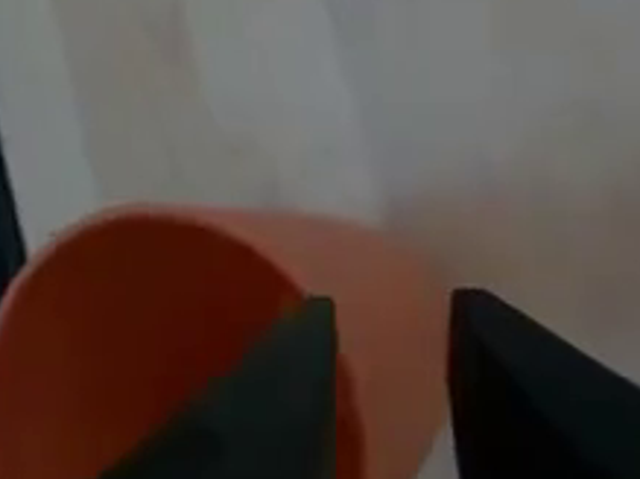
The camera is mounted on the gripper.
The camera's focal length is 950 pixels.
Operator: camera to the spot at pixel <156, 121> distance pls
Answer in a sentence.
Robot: The z-distance from the camera to the spot at pixel <156, 121> is 284 mm.
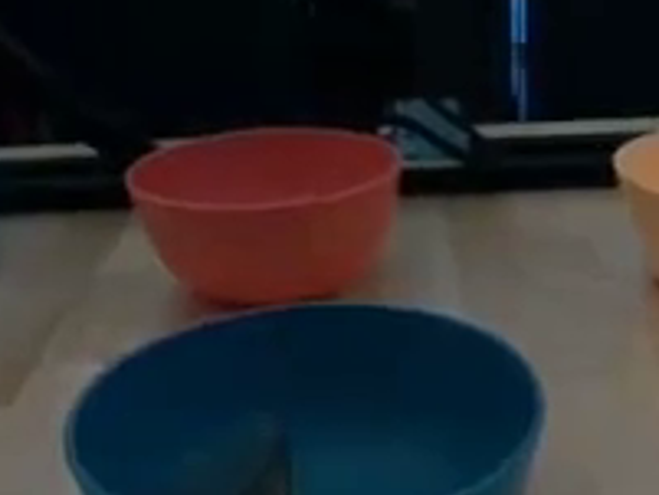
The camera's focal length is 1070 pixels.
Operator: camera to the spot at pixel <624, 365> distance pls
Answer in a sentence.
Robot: The z-distance from the camera to the spot at pixel <624, 365> is 497 mm.
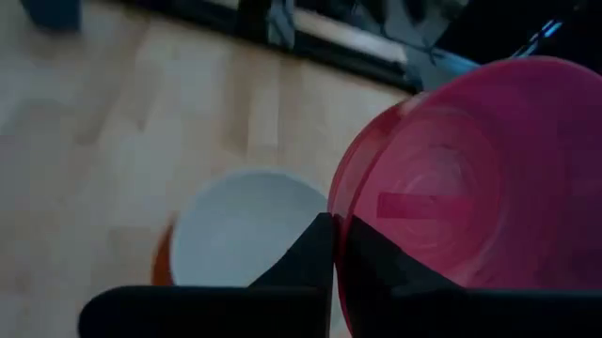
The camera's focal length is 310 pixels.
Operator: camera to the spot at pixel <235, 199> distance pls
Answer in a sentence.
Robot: The z-distance from the camera to the spot at pixel <235, 199> is 267 mm.
